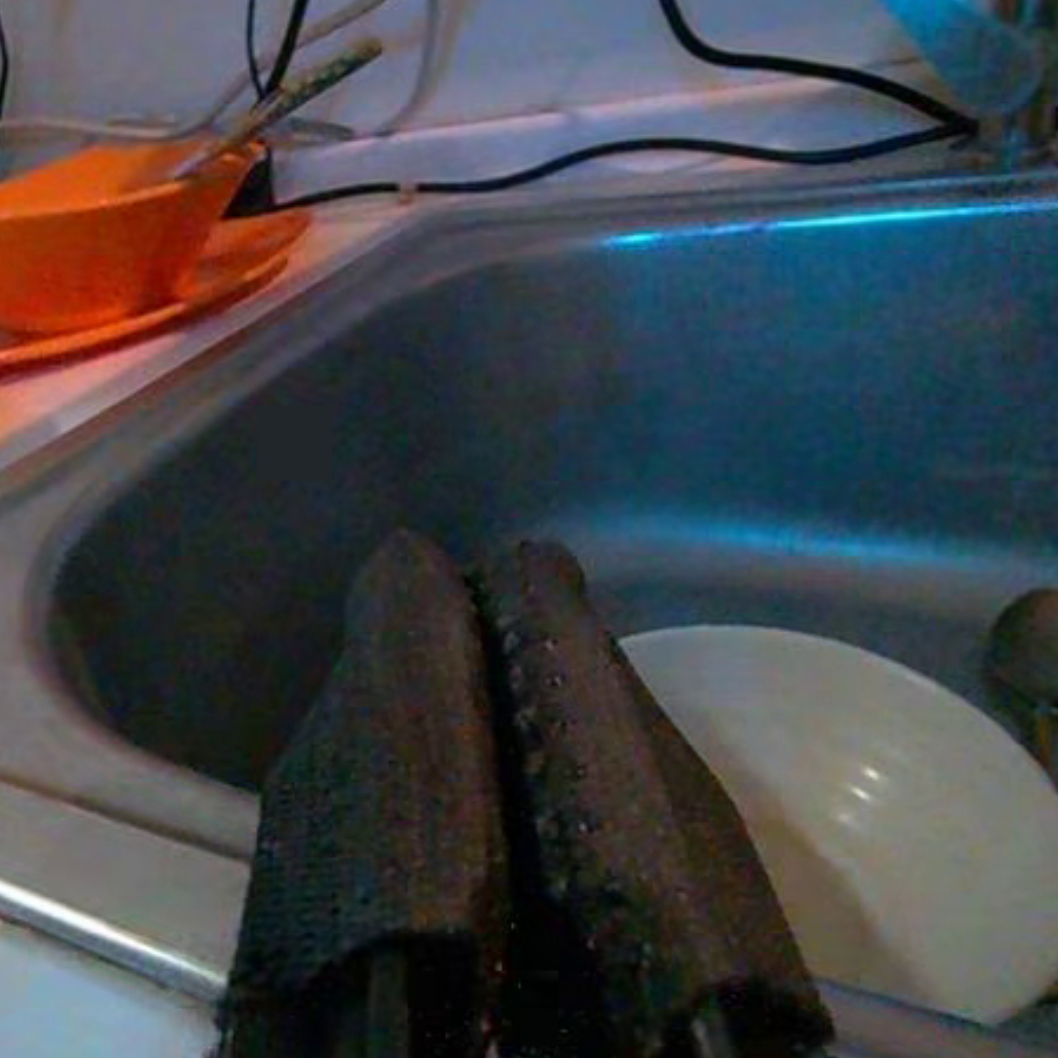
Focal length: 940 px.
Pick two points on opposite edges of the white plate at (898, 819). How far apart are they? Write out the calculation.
Real span ≈ 12.3 cm
Edge pixels: (789, 632), (1013, 1014)
Span in pixels = sqrt((1013 - 789)^2 + (1014 - 632)^2) = 443 px
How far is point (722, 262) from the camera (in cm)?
38.3
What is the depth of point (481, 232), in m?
0.43
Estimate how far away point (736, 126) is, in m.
0.43
